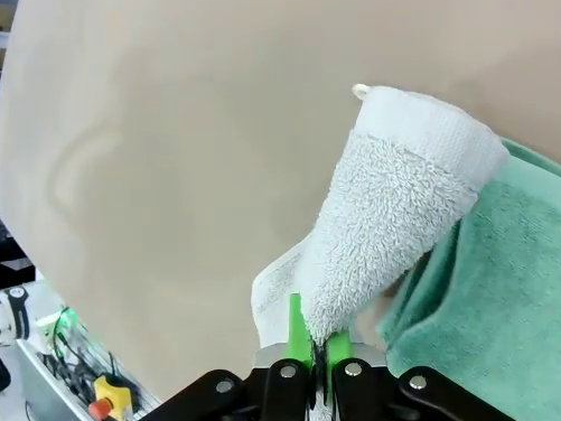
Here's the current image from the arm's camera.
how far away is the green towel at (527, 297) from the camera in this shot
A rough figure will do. 22cm
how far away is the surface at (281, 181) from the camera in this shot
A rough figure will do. 35cm
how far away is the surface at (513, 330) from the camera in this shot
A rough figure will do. 23cm
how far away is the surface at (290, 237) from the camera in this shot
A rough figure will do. 35cm
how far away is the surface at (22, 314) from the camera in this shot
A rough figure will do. 77cm
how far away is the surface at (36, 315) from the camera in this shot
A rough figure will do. 80cm
